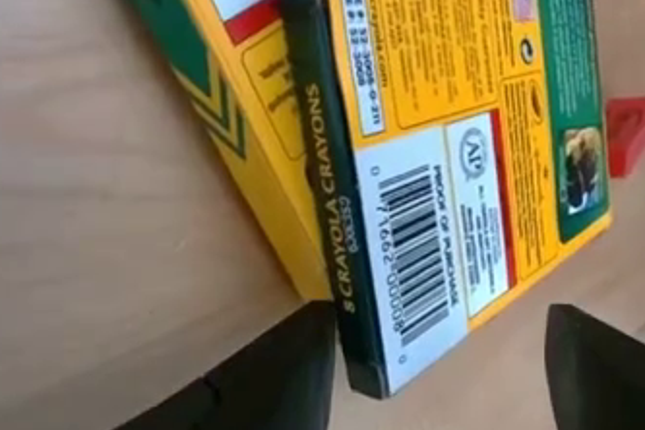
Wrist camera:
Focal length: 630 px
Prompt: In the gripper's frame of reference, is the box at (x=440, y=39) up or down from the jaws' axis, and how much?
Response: 1.9 in up

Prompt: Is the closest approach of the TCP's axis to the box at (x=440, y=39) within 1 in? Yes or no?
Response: no

